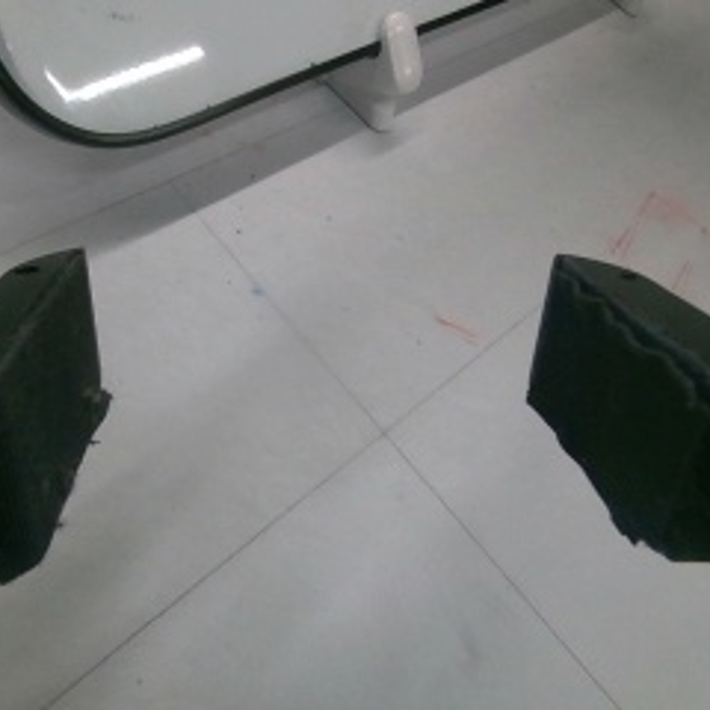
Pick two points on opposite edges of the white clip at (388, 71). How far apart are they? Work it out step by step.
True size: about 2.8 cm
Edges: (354, 108), (417, 41)
Size in pixels = sqrt((417 - 354)^2 + (108 - 41)^2) = 92 px
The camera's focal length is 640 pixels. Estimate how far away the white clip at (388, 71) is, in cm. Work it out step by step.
Distance from the camera = focal length * true size / size in pixels = 640 * 2.8 / 92 = 19.5 cm
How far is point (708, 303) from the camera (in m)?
0.213
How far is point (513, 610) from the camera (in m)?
0.148
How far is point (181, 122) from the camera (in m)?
0.160
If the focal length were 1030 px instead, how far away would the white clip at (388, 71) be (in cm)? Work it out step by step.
Distance from the camera = focal length * true size / size in pixels = 1030 * 2.8 / 92 = 31.3 cm
